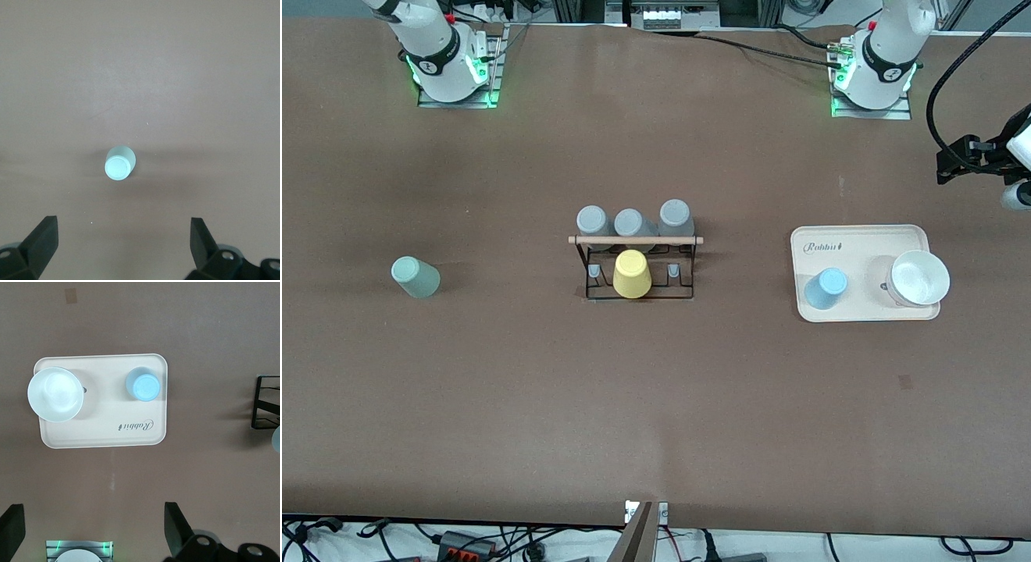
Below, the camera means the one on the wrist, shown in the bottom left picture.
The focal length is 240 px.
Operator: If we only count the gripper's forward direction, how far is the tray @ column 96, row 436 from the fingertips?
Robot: 42.6 cm
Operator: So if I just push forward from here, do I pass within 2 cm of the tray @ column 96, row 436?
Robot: no
